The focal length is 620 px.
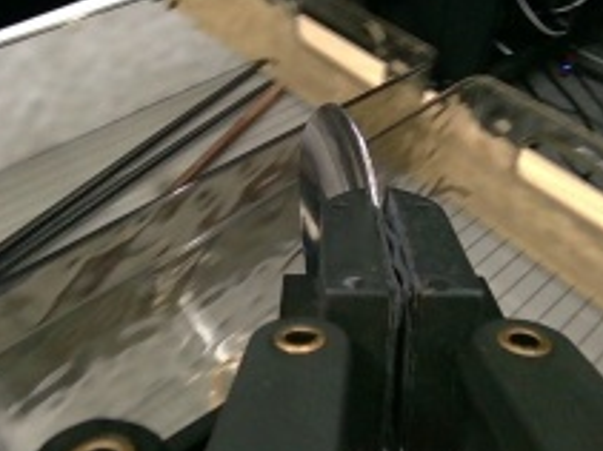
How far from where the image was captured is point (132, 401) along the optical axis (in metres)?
0.269

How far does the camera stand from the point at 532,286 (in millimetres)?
311

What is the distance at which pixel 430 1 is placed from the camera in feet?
4.487

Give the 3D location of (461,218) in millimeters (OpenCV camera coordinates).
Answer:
(88, -4, 340)

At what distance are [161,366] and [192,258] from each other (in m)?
0.066

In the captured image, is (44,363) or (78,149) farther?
(78,149)

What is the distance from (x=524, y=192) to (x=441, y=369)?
26.3cm

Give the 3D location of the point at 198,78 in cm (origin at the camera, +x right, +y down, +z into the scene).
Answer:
(-6.9, -10.0, 41.7)

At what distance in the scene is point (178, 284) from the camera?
0.246 m

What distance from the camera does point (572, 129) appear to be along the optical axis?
0.281 metres

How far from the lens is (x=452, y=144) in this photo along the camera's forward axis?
1.085 ft

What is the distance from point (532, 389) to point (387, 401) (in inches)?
0.87

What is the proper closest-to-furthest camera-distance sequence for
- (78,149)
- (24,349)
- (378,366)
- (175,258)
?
1. (378,366)
2. (24,349)
3. (175,258)
4. (78,149)

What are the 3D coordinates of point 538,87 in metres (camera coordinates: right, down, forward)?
(0.604, -0.353, 1.549)

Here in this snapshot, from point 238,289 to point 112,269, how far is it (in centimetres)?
5.9

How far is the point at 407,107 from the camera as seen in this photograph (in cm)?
32.3

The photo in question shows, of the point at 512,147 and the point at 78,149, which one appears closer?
the point at 512,147

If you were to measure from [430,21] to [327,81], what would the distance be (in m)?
1.102

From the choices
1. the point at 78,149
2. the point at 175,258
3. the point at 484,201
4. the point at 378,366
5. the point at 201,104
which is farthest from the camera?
the point at 201,104

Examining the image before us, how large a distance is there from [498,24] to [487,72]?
0.115 metres

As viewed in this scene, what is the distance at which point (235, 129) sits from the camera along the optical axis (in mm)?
380

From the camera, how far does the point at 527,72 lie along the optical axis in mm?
1504

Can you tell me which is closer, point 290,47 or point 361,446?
point 361,446
